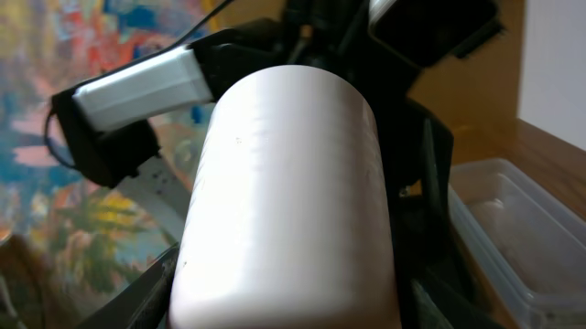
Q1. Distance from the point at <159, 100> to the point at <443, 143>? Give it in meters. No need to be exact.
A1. That's roughly 0.26m.

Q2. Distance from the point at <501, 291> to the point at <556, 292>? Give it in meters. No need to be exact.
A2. That's roughly 0.08m.

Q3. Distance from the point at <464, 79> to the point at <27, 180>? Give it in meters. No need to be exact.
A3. That's roughly 1.64m.

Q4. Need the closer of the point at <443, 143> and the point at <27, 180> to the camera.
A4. The point at <443, 143>.

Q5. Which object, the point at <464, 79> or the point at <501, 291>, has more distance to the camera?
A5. the point at <464, 79>

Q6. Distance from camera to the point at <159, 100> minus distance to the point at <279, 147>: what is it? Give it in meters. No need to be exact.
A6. Close to 0.21m.

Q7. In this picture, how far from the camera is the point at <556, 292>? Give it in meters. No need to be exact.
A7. The depth is 0.44m.

